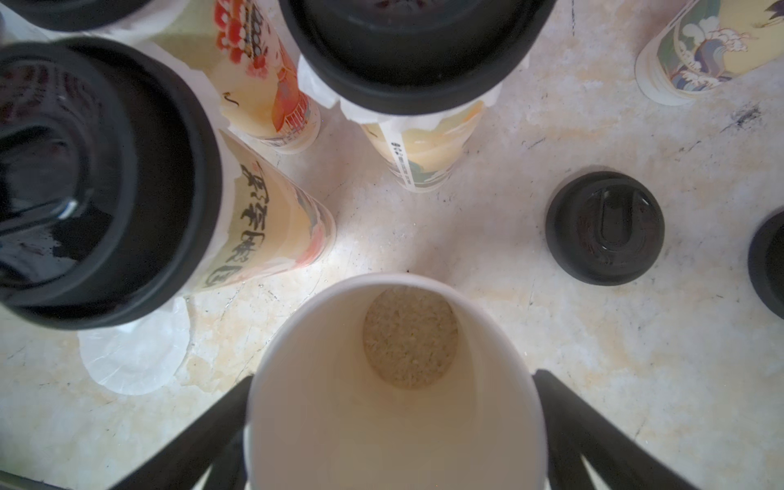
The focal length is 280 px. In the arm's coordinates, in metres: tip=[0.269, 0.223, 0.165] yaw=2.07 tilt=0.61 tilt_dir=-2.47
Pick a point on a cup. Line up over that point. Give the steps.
Cup: pixel (145, 210)
Spot straight below the gripper: (416, 327)
Error right in the image: about -0.071 m
Error up in the image: about 0.056 m
Image right, in the arm's axes = (cos(yaw), sin(yaw)) = (cos(2.07), sin(2.07)) = (-0.479, 0.878)
Image up, in the arm's axes = (-sin(yaw), cos(yaw)) = (-0.878, -0.479)
Move = error right * image right + error up * image up = -0.071 * (-0.479, 0.878) + 0.056 * (-0.878, -0.479) = (-0.015, -0.089) m
New position = tip + move = (0.269, 0.223) + (-0.015, -0.089) = (0.254, 0.134) m
Length of the move = sqrt((-0.015)^2 + (-0.089)^2) = 0.090 m
Lined up before the move (within 0.02 m)? 0.090 >= 0.02, so no
